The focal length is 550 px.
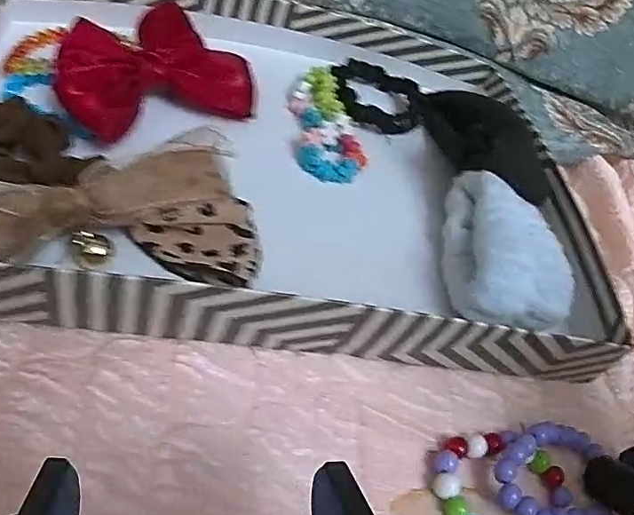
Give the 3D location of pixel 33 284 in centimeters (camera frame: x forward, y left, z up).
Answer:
(15.1, 8.6, -0.7)

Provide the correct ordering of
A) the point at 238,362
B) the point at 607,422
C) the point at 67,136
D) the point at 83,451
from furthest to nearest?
the point at 607,422 > the point at 67,136 > the point at 238,362 > the point at 83,451

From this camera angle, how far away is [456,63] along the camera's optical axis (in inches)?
14.17

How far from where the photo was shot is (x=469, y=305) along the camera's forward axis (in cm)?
22.4

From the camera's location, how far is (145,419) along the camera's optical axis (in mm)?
161

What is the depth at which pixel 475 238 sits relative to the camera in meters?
0.241

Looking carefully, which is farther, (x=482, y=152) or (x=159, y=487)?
(x=482, y=152)

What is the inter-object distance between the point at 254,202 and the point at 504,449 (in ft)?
0.489

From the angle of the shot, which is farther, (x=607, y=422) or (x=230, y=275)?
(x=607, y=422)

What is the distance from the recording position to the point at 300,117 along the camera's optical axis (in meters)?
0.298

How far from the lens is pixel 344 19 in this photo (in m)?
0.330

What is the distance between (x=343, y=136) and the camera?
0.284 metres

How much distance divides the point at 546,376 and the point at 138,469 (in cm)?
18.3

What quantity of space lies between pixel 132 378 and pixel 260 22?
0.805 feet

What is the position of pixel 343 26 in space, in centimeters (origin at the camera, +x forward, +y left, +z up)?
(33.3, -2.3, 14.9)

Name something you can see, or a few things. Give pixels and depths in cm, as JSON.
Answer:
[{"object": "red satin bow", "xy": [152, 71], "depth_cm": 25.3}, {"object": "black scrunchie", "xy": [374, 98], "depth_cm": 33.8}, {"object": "small bell", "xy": [92, 247], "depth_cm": 18.7}]

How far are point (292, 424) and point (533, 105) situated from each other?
34.9 cm

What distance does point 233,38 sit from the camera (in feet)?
1.069
